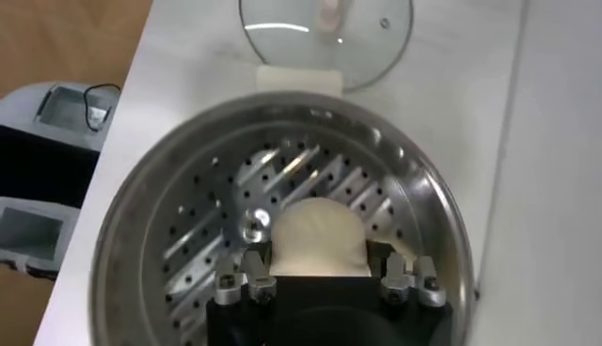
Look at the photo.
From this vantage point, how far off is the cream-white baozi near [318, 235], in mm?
around 220mm
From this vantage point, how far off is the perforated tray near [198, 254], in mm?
around 298mm
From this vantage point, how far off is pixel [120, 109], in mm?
around 463mm
